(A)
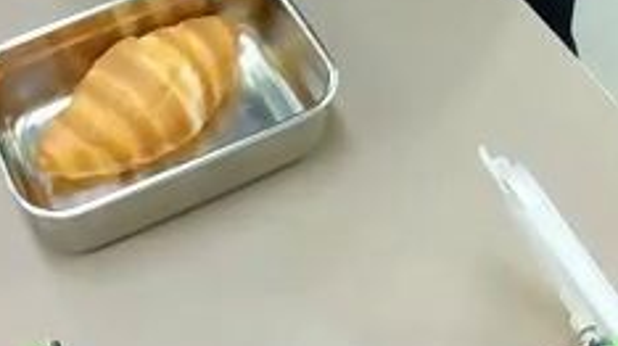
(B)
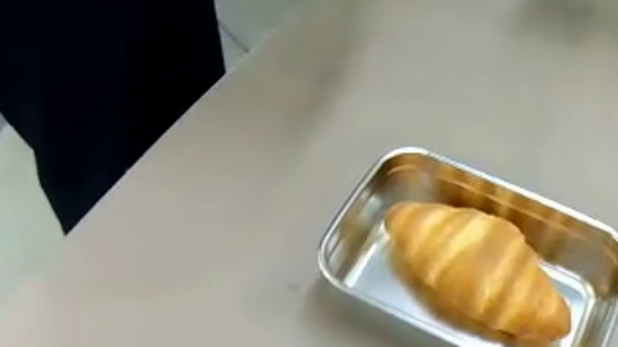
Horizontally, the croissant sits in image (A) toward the left.
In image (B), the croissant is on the right.
